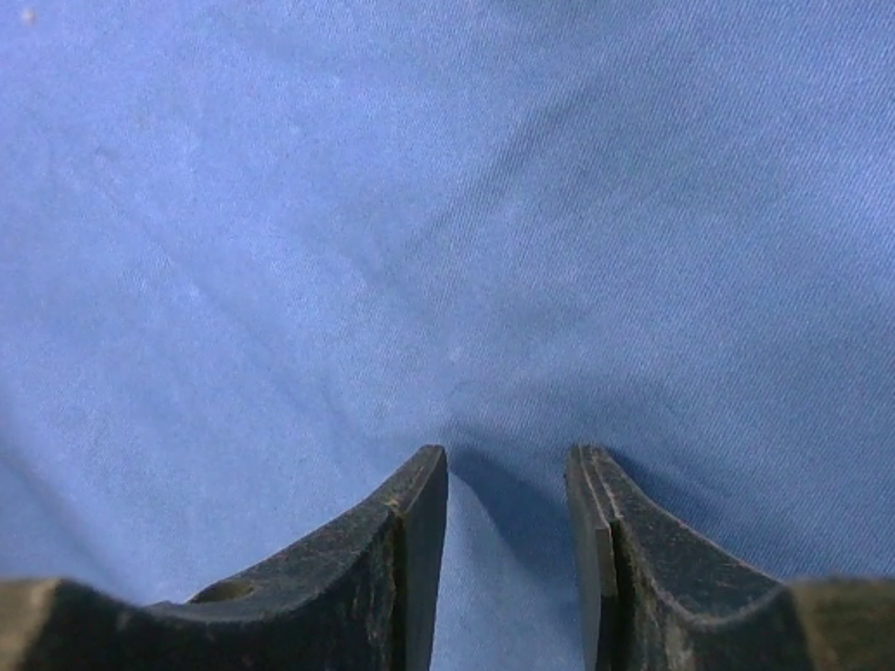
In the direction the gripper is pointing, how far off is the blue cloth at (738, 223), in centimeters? around 2.2 centimeters
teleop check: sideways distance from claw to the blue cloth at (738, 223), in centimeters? 4.5 centimeters right
